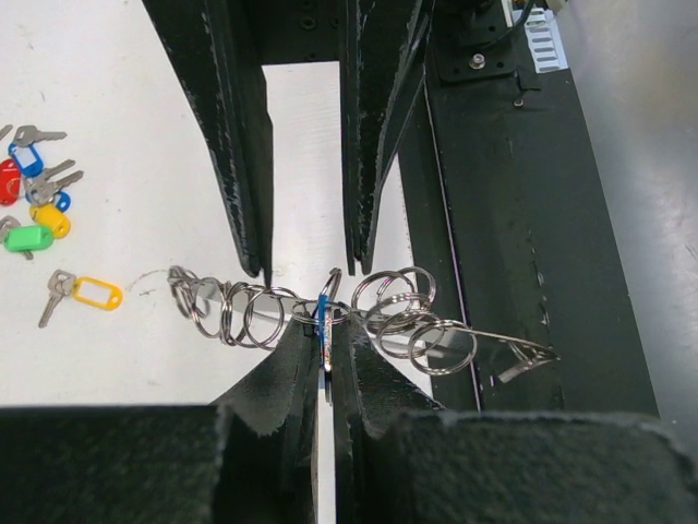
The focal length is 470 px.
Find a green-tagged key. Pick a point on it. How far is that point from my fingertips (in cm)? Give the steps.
Where the fingertips would meet: at (332, 325), depth ≈ 14.9 cm
Green-tagged key: at (31, 237), depth ≈ 42.9 cm
Forward = object depth - fingertip depth = 42.9 - 14.9 = 28.0 cm
Right of the fingertips ≈ -27.9 cm
Down from the fingertips ≈ -4.5 cm
Total distance = sqrt(forward^2 + right^2 + down^2) = sqrt(28.0^2 + (-27.9)^2 + (-4.5)^2) = 39.8 cm
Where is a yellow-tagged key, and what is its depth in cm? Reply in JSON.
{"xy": [98, 294], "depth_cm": 41.8}
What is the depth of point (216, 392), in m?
0.388
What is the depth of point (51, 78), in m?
0.479
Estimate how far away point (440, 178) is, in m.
0.416
